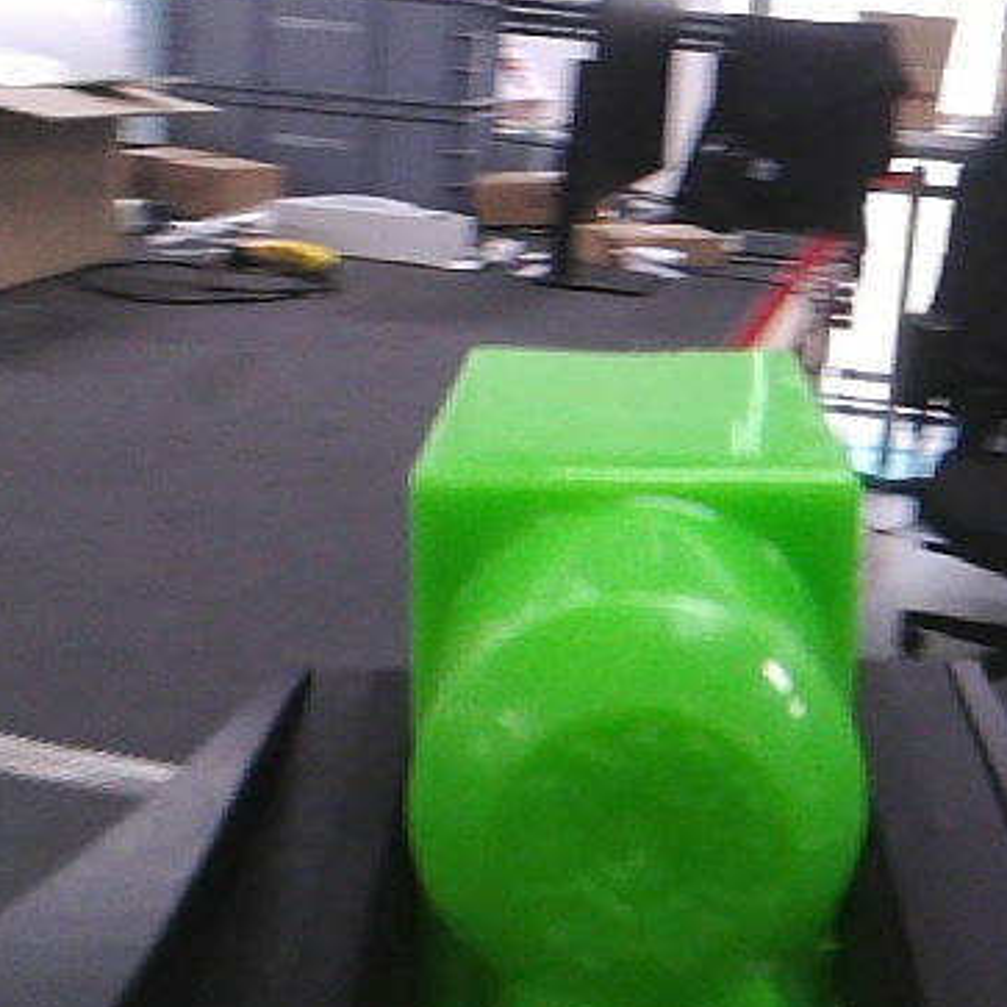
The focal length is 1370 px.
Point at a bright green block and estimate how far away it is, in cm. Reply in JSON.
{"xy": [639, 797], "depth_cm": 8.4}
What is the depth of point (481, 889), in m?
0.086
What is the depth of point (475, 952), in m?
0.091
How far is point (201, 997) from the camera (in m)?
0.082
